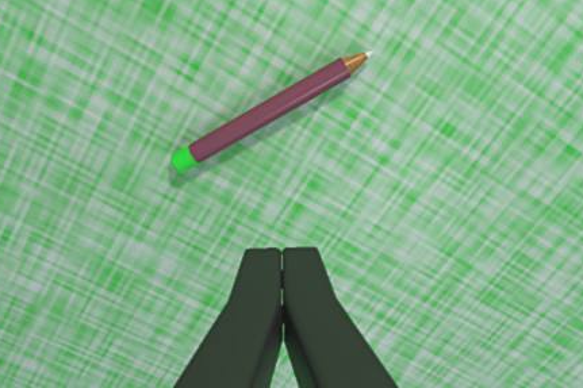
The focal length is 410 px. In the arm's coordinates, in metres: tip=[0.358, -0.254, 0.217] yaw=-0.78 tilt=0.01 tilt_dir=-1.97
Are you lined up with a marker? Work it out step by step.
Marker: pixel (268, 111)
Spot straight below the gripper: (277, 130)
Offset right in the picture: about -0.005 m
Offset up in the picture: about 0.013 m
Picture right, in the arm's axes = (cos(yaw), sin(yaw)) = (cos(-0.78), sin(-0.78)) = (0.711, -0.703)
Picture up, in the arm's axes = (-sin(yaw), cos(yaw)) = (0.703, 0.711)
Move = offset right * picture right + offset up * picture up = -0.005 * (0.711, -0.703) + 0.013 * (0.703, 0.711) = (0.006, 0.013) m
New position = tip + move = (0.358, -0.254) + (0.006, 0.013) = (0.364, -0.241) m
Length of the move = sqrt(0.006^2 + 0.013^2) = 0.014 m
Lined up (within 0.02 m)? 0.014 < 0.02, so yes
